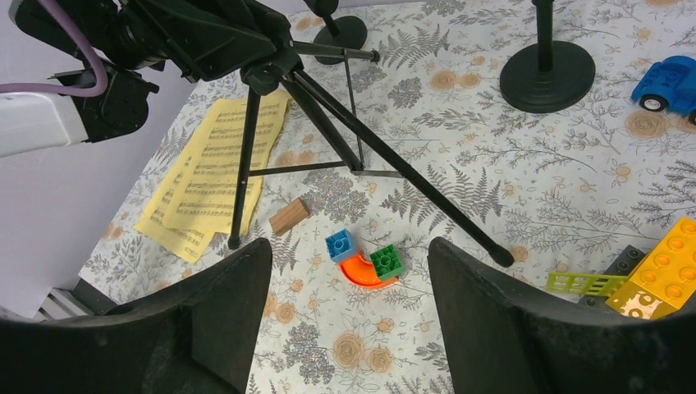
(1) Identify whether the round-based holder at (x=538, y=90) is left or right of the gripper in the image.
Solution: That's right.
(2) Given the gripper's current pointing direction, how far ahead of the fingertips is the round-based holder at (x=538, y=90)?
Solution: About 12.5 inches.
